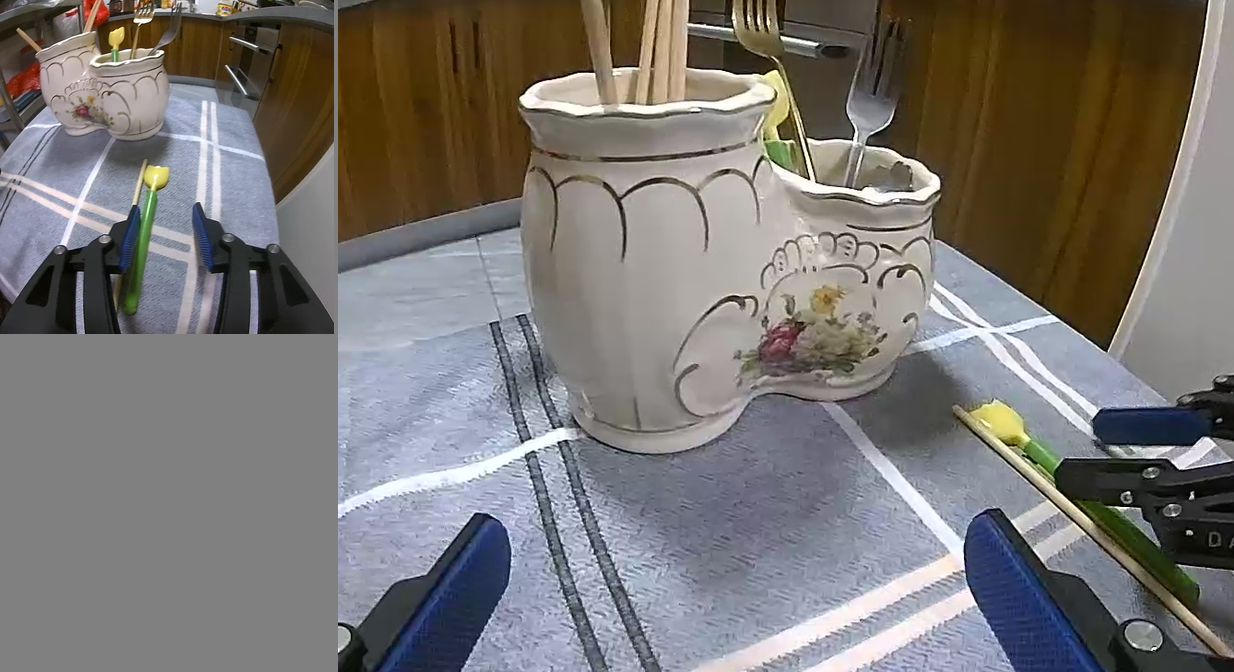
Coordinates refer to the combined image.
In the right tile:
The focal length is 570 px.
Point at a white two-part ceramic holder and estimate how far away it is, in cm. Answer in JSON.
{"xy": [711, 277], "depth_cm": 17.1}
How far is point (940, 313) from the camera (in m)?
0.32
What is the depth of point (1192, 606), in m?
0.15
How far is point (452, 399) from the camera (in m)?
0.23
